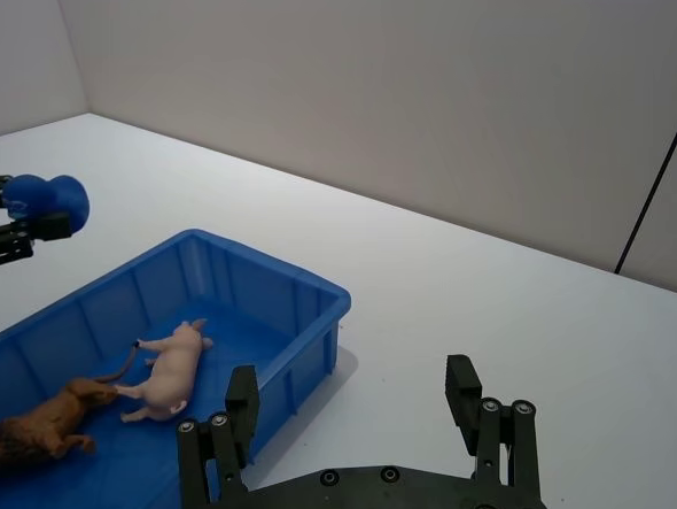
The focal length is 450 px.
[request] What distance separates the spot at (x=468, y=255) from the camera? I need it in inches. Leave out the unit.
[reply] 19.9
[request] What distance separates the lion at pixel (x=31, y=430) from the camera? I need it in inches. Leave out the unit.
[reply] 10.9
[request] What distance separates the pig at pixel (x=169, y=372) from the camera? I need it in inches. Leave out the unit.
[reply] 12.9
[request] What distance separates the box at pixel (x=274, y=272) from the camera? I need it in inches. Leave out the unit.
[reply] 14.4
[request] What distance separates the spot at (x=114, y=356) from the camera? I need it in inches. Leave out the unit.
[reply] 14.6
